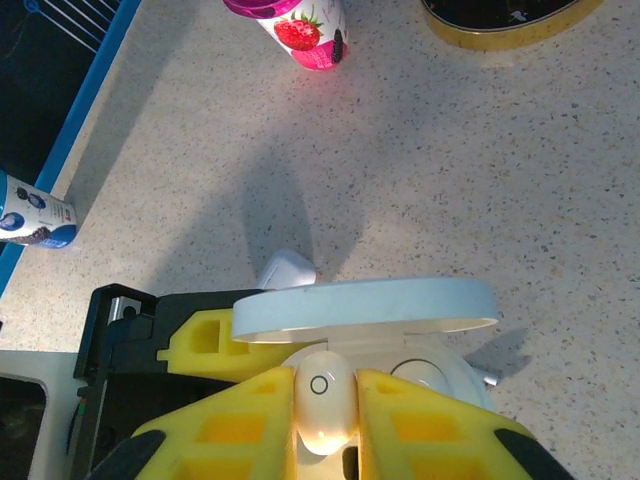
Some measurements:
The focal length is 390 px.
Along the viewing direction, how far away is the surface at (78, 174)? Roughly is fine. Tell me briefly.
Answer:
The camera is 54 cm from the surface at (78, 174).
how far is it the glossy white earbud located at (322, 412) to the surface at (547, 202)
Roughly is fine. Tell me briefly.
Answer:
It's about 25 cm.
Need the farther of the surface at (502, 172) and the glossy white earbud located at (322, 412) from the camera. Tell me briefly.
Answer:
The surface at (502, 172) is more distant.
Is the camera closer to the surface at (345, 407) than to the surface at (197, 186)?
Answer:
yes
How far does the camera sit from the surface at (243, 354)? Roughly is fine. Tell me briefly.
Answer:
Roughly 12 cm from the viewpoint.
At what distance from the camera does the surface at (550, 205) appear? Roughly is fine. Tell me briefly.
Answer:
About 26 cm from the camera.
Give me the depth of the surface at (547, 202). Roughly is fine. Tell me briefly.
Answer:
Somewhere near 26 cm.
